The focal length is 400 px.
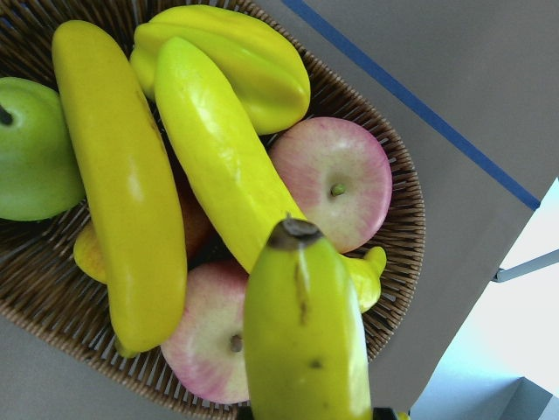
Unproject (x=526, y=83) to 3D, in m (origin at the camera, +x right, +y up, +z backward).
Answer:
(0.203, 0.103, -0.331)

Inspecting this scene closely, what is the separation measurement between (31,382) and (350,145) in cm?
26.1

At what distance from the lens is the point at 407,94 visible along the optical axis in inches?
12.18

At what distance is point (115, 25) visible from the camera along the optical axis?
9.60 inches

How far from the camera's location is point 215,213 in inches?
7.93

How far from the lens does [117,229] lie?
18.6 centimetres

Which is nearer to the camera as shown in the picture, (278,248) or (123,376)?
(278,248)

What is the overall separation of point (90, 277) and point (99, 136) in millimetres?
117

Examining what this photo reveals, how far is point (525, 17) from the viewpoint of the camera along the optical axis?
0.325m

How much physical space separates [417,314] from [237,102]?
229mm

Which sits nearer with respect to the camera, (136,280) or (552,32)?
(136,280)

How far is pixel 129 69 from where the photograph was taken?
0.692 ft

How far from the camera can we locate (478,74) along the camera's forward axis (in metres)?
0.321

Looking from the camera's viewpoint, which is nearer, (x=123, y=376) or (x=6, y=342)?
(x=123, y=376)

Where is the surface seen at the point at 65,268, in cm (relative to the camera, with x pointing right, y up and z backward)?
(-13.7, -3.8, -25.7)

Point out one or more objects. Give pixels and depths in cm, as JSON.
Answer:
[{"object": "ribbed yellow fruit", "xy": [235, 53], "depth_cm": 21.1}, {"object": "wicker basket", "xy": [402, 220], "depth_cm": 28.4}]

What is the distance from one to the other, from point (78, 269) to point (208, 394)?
11.8cm

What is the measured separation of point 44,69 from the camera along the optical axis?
240 mm
